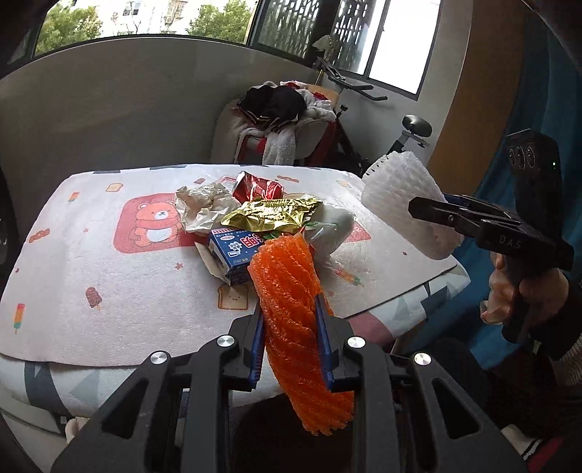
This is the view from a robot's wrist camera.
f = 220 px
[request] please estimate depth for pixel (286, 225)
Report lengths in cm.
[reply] 29.4 centimetres
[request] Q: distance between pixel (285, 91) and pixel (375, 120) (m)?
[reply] 0.815 metres
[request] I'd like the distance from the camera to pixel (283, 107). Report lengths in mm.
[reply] 953 millimetres
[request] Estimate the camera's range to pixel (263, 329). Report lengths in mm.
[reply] 94 millimetres
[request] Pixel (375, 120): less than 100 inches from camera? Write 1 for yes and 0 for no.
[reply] 1
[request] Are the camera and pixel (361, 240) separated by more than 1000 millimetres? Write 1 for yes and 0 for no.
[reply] 0
